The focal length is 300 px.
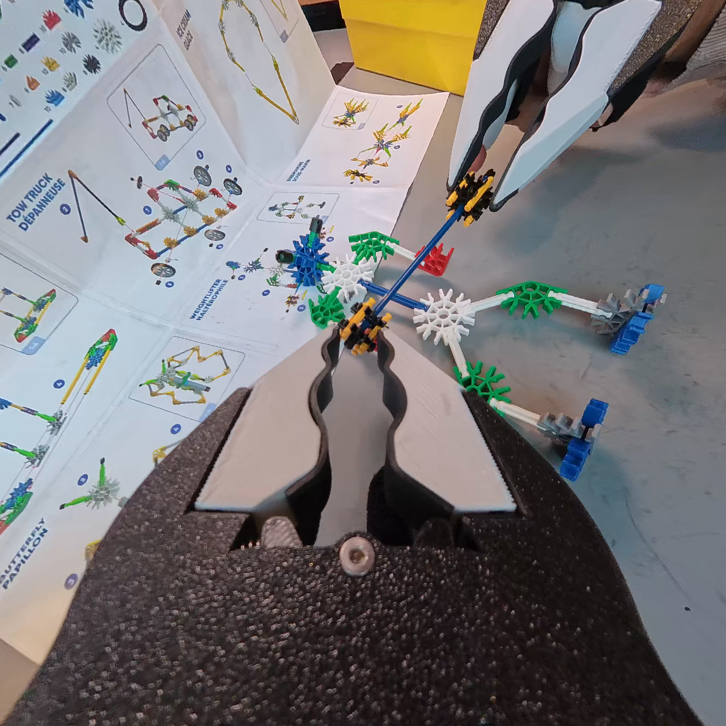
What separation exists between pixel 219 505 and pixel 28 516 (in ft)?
0.70

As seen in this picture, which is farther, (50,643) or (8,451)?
(8,451)

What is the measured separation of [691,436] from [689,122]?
0.29 m

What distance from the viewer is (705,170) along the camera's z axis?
0.761 ft

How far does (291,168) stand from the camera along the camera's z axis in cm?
33.3

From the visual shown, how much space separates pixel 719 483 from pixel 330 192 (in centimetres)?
33.8

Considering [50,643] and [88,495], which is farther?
[88,495]

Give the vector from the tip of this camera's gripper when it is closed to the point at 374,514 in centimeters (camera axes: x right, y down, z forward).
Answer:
(0.6, 9.2, 0.2)

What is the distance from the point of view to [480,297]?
0.21 meters

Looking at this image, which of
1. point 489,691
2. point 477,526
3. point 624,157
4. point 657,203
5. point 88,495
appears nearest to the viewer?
point 489,691

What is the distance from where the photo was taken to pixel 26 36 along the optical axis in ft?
0.54

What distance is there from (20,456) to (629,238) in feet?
1.43

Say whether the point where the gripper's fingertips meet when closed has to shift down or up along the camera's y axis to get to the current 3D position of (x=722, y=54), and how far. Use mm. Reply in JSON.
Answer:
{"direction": "up", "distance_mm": 183}

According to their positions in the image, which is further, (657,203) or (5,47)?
(657,203)

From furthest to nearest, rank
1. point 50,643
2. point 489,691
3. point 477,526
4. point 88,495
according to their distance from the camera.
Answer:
point 88,495 > point 50,643 > point 477,526 > point 489,691

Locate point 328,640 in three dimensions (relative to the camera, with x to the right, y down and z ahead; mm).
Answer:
(-5, 39, 43)

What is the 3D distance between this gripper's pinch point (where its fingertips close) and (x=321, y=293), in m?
0.10

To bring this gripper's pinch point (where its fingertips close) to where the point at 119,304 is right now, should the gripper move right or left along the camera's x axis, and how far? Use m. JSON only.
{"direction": "left", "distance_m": 0.195}

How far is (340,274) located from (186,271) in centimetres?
14.4

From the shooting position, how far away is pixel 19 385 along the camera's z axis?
0.21 meters

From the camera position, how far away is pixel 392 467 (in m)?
0.07

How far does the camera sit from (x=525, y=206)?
0.25 m

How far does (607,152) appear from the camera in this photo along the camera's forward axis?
0.858 feet

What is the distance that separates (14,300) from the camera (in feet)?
0.64

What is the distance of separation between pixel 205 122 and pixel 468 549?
0.35 metres

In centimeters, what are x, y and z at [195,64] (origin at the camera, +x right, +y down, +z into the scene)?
(-13.4, -23.9, 24.3)

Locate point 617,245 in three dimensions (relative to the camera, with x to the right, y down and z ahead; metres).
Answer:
(0.178, -0.082, 0.213)
